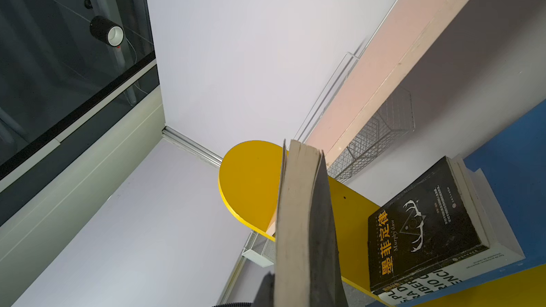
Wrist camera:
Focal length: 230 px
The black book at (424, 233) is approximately 14.3cm in width.
